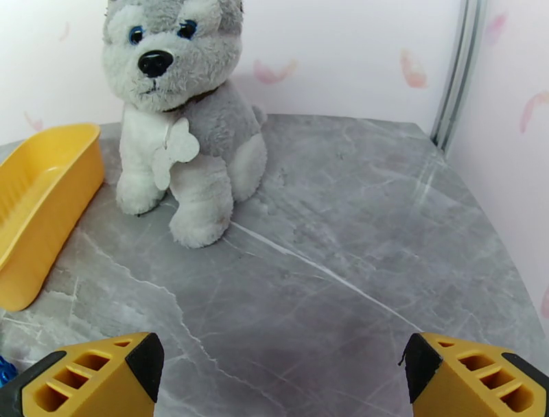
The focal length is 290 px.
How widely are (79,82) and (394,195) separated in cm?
51.5

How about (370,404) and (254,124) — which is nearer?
(370,404)

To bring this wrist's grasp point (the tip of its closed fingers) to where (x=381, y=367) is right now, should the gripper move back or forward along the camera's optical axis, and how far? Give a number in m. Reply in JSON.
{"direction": "forward", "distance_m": 0.079}

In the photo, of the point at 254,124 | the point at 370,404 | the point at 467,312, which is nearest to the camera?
the point at 370,404

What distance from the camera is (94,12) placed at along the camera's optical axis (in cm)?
28.3

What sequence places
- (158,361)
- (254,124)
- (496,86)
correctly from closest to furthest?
(158,361), (254,124), (496,86)

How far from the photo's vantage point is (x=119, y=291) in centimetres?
19.9

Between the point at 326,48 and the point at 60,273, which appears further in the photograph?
the point at 326,48

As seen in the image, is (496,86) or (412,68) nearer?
(496,86)

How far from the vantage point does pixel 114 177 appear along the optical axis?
30.6 centimetres

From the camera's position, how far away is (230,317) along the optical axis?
0.637 feet

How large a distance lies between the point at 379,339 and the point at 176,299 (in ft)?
0.500

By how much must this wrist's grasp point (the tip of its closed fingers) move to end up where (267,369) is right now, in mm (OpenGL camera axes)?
(-11, -54, -78)

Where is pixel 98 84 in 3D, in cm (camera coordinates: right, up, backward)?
(-30.4, 21.0, -36.9)

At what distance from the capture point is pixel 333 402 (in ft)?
0.494

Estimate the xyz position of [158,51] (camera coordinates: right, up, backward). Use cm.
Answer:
(-7.1, 9.2, -13.7)

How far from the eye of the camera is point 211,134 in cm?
21.0

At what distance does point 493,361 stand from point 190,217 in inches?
8.53

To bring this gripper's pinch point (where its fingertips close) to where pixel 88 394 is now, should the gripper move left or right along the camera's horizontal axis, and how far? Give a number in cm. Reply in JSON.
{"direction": "left", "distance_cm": 4.9}

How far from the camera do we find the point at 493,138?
0.320 m

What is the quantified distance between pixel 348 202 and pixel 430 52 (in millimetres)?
311

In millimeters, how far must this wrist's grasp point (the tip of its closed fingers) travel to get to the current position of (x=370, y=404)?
112

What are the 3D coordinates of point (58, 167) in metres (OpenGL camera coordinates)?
(-0.312, 0.061, -0.307)

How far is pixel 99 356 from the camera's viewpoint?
0.066 meters

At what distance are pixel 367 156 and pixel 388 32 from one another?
0.205 meters

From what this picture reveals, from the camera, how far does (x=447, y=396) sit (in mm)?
61

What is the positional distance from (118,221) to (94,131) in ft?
0.382
